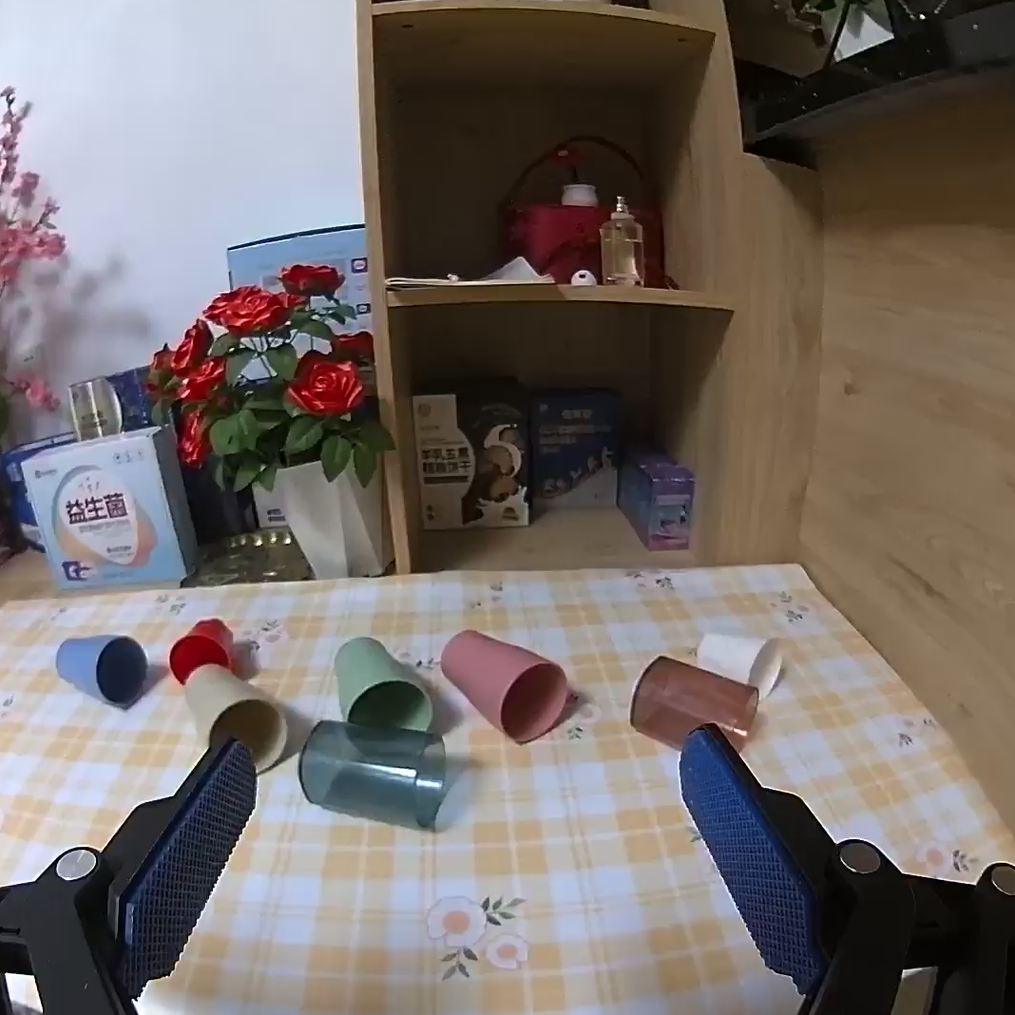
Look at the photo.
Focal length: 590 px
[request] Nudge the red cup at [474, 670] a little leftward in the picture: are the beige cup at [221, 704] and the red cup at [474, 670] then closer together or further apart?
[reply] closer together
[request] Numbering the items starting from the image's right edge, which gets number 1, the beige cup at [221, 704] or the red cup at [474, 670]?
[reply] the red cup
